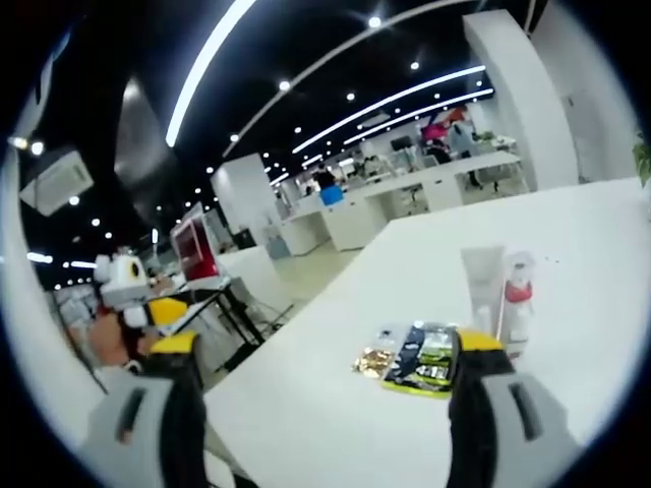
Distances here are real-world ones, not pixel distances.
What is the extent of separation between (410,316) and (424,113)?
6.337m

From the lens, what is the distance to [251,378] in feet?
1.314

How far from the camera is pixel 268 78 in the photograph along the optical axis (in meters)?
2.281

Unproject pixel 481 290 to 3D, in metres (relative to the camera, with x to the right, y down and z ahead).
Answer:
(0.195, 0.061, 0.211)

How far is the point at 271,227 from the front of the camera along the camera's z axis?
14.388ft

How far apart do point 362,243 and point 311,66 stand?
260.9 cm

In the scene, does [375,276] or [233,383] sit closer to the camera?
[233,383]

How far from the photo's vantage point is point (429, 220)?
0.909 meters

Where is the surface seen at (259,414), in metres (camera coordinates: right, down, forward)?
(-0.128, 0.331, 0.292)

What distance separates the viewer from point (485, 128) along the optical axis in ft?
13.202

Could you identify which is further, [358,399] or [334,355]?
[334,355]

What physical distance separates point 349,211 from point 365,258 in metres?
2.116

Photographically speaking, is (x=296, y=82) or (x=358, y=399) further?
(x=296, y=82)

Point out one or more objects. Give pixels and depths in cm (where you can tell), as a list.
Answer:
- tall white squeeze tube [481,285]: 21.1 cm
- red collar [519,295]

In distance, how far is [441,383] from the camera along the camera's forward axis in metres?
0.231

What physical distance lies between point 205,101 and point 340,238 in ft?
9.448

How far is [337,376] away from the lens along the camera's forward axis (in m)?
0.342

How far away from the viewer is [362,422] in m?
0.228
